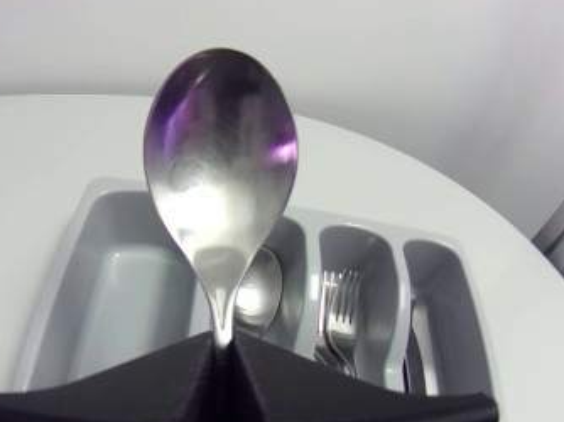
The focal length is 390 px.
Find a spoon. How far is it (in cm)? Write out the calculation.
Location: (218, 147)
Edges: (152, 199), (287, 199)
Span in pixels = 287 - 152 = 135 px
True span ≈ 3.8 cm
Distance from the camera = focal length * true span / span in pixels = 390 * 3.8 / 135 = 11.0 cm
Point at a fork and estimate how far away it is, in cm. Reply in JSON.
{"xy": [341, 318], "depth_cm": 26.0}
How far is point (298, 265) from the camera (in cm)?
24.7
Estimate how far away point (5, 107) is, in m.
0.40
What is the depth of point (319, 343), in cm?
24.5
